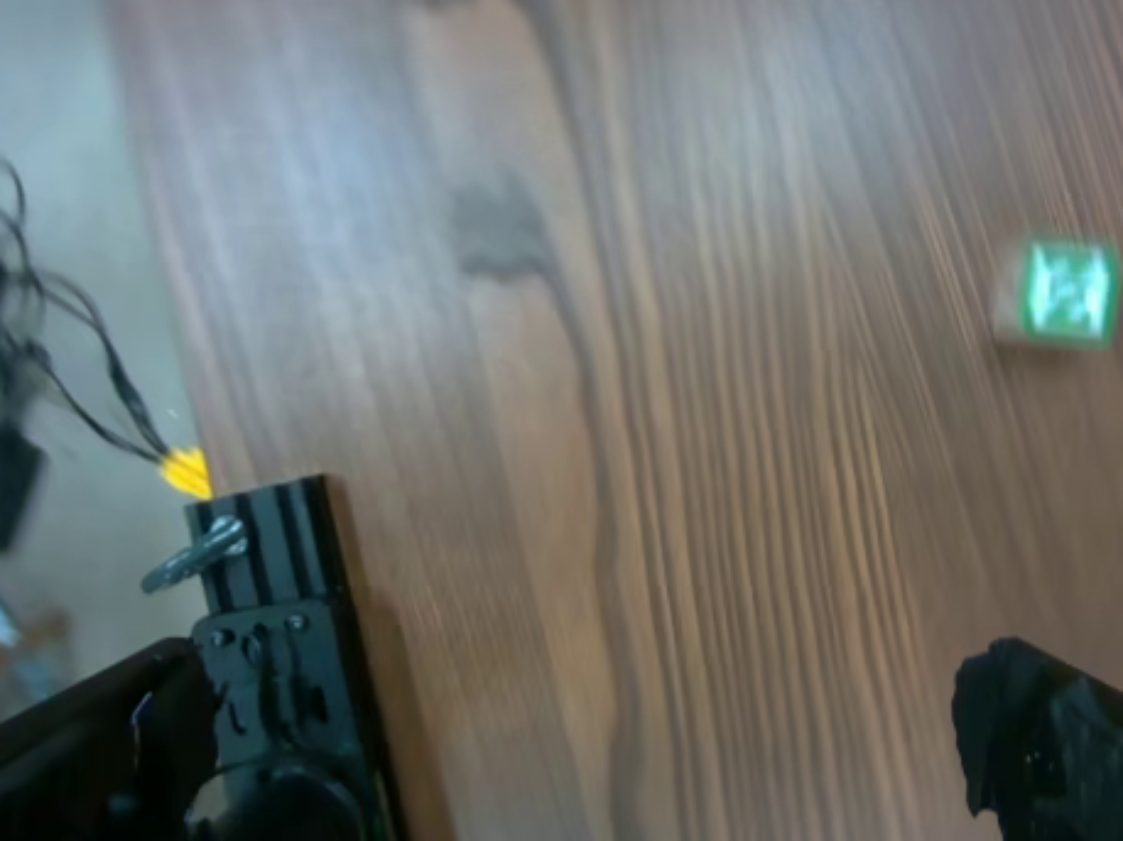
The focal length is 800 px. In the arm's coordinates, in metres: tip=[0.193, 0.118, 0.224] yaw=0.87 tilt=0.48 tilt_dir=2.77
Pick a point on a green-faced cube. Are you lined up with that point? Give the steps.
Green-faced cube: at (1072, 278)
Where the gripper would land: (689, 479)
Gap right in the image ≈ 0.132 m
Gap up in the image ≈ 0.076 m
Image right, in the arm's axes = (cos(yaw), sin(yaw)) = (cos(0.87), sin(0.87)) = (0.645, 0.764)
Image up, in the arm's axes = (-sin(yaw), cos(yaw)) = (-0.764, 0.645)
Move = gap right * image right + gap up * image up = 0.132 * (0.645, 0.764) + 0.076 * (-0.764, 0.645) = (0.027, 0.150) m
New position = tip + move = (0.193, 0.118) + (0.027, 0.150) = (0.220, 0.268) m
Length of the move = sqrt(0.027^2 + 0.150^2) = 0.152 m
Lined up (within 0.02 m)? 0.152 >= 0.02, so no
